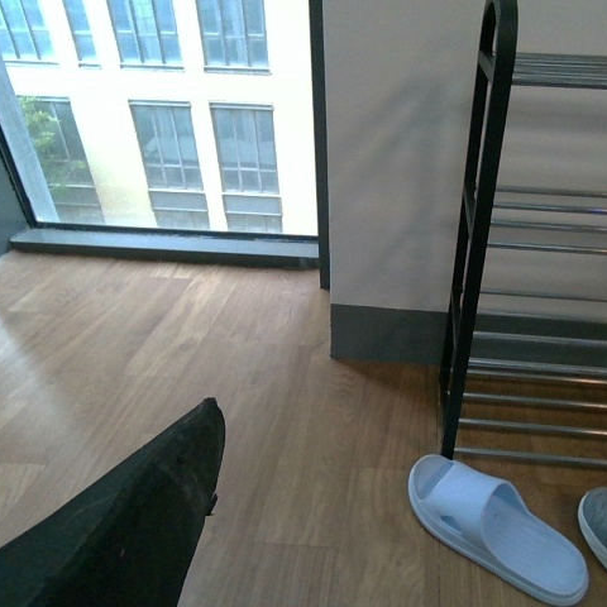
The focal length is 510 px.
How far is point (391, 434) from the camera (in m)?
0.747
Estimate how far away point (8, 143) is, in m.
1.275
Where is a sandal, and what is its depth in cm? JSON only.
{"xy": [496, 527], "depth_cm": 59.4}
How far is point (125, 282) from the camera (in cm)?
116.3
